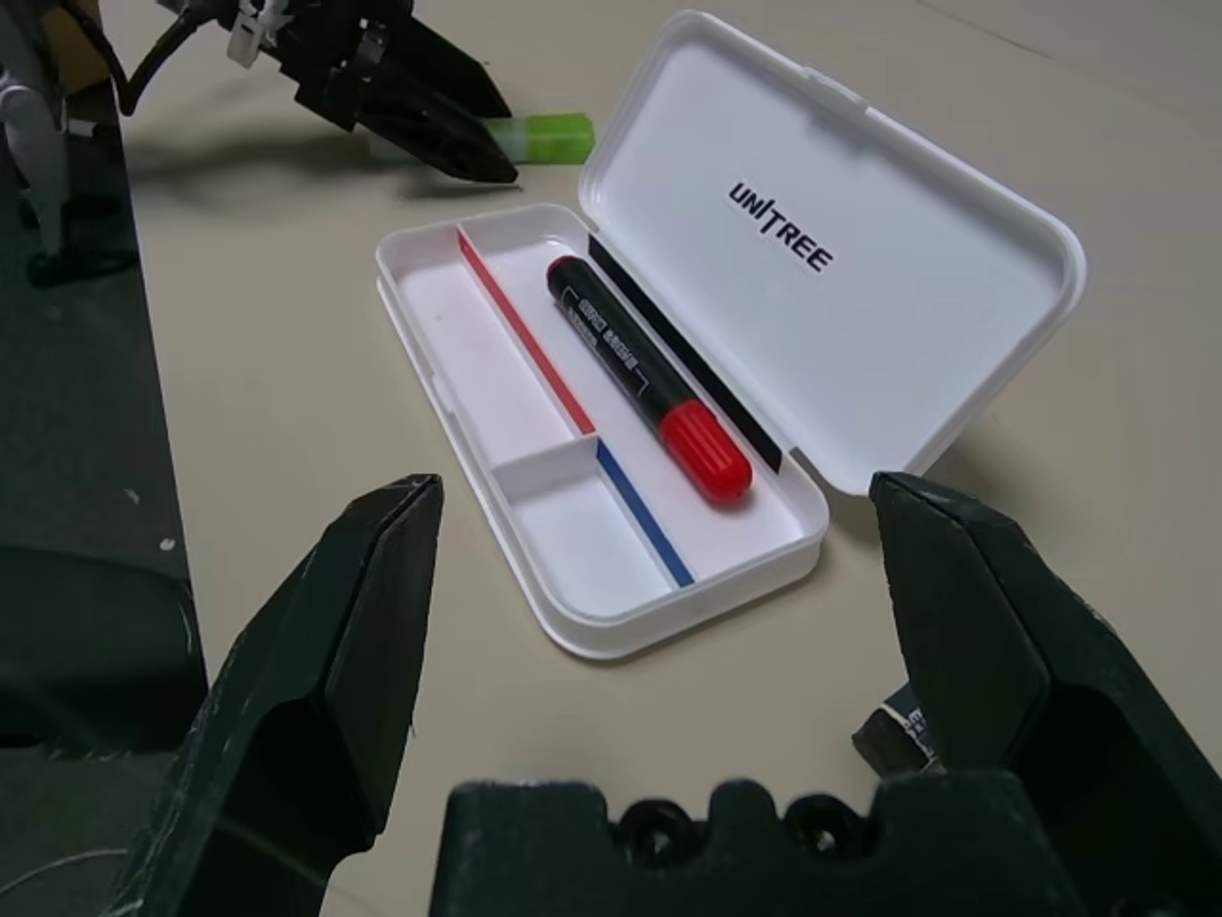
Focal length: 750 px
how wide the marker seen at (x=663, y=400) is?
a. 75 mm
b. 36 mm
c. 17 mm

c

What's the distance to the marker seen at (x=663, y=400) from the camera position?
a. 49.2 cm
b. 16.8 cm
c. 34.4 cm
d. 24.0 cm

d

